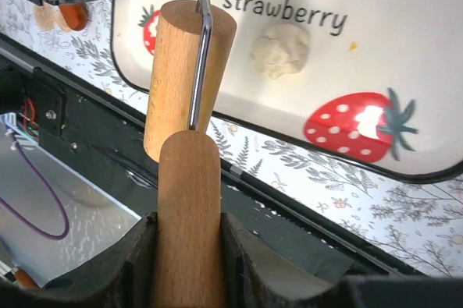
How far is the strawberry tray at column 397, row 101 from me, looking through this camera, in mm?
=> 267 mm
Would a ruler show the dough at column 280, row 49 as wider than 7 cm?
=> no
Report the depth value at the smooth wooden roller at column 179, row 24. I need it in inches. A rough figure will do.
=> 6 in
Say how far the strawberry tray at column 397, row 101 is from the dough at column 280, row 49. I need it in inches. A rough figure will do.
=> 4 in
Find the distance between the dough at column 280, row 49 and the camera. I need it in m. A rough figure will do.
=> 0.30 m
